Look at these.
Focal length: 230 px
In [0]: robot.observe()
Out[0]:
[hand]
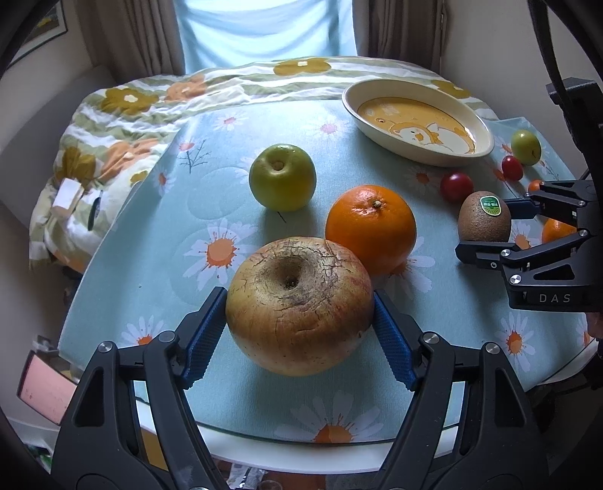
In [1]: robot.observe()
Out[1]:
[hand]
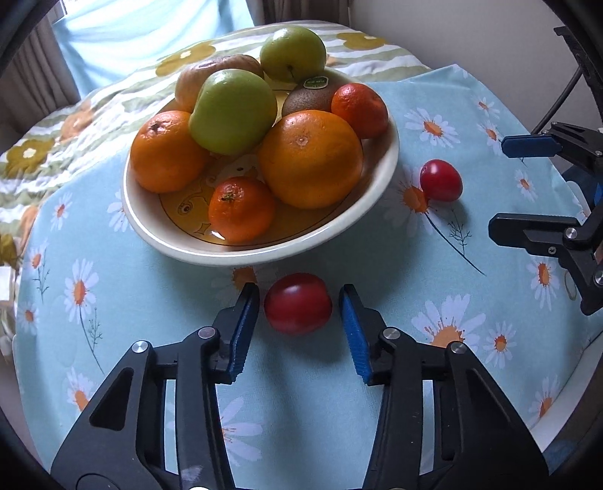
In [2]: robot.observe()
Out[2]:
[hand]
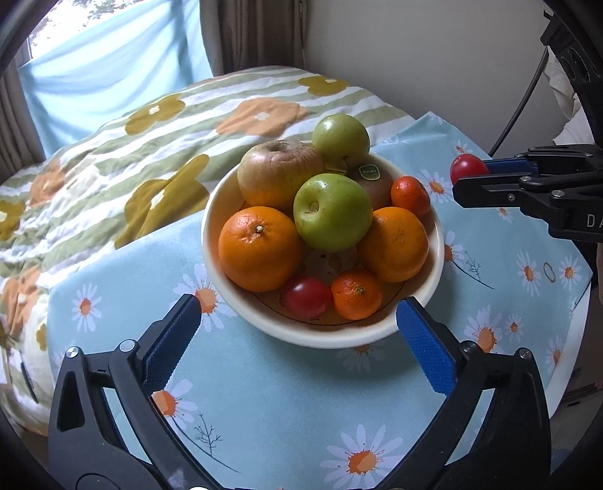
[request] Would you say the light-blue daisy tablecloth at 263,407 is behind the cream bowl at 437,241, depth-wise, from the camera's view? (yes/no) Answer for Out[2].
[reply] no
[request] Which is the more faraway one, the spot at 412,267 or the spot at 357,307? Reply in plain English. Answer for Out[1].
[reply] Farther: the spot at 412,267
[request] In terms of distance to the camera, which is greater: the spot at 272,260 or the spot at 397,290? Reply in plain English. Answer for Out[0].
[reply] The spot at 397,290 is the farther one.
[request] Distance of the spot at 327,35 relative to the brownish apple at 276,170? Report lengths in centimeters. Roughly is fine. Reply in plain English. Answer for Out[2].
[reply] Close to 124 centimetres.
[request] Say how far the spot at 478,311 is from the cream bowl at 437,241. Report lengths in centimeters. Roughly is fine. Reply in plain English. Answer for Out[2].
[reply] It comes to 9 centimetres.
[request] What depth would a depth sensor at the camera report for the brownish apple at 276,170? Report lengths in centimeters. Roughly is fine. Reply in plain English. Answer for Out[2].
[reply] I'd say 16 centimetres.
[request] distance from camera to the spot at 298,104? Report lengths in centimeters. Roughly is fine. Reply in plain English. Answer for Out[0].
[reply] 31 centimetres.
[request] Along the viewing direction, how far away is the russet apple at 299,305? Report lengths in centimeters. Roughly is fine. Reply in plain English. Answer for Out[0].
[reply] Close to 9 centimetres.
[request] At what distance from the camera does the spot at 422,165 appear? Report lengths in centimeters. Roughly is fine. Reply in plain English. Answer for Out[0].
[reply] That's 22 centimetres.
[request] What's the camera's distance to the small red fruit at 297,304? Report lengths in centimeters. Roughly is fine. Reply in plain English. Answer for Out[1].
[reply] Approximately 10 centimetres.
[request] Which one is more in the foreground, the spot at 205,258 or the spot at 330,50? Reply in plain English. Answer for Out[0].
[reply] The spot at 205,258, by the look of it.
